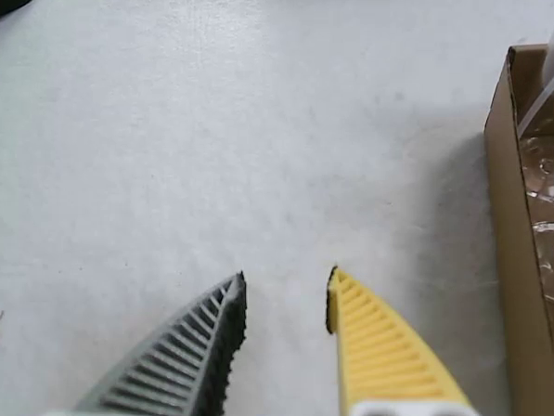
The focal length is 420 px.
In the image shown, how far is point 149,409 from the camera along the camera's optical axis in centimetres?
8.1

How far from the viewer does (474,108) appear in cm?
24.3

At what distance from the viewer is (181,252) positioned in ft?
0.72

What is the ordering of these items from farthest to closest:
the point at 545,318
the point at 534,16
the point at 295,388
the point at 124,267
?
the point at 534,16, the point at 124,267, the point at 295,388, the point at 545,318

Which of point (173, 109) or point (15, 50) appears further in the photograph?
point (15, 50)

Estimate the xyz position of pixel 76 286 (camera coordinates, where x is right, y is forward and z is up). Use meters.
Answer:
(-0.105, 0.219, -0.041)

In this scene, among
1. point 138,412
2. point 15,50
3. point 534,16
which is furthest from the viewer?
point 15,50

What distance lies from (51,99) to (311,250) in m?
0.23

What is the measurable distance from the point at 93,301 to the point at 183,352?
0.14 meters

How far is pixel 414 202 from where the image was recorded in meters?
0.21

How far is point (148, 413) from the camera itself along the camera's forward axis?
8.1 cm

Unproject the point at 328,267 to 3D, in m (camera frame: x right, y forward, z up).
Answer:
(0.025, 0.203, -0.029)

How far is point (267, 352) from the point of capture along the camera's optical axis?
0.19 meters

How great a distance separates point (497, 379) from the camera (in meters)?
0.17

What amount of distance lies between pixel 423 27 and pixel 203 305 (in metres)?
0.26

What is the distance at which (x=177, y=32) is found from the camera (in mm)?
334

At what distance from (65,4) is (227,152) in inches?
10.50

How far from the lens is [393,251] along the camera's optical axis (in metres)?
0.20

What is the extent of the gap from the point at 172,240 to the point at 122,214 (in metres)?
0.04

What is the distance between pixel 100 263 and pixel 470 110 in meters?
0.22

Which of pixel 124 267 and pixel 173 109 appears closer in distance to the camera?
pixel 124 267

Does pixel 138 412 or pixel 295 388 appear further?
pixel 295 388

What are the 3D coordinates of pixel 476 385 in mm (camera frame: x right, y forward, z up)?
(78, 166, -70)
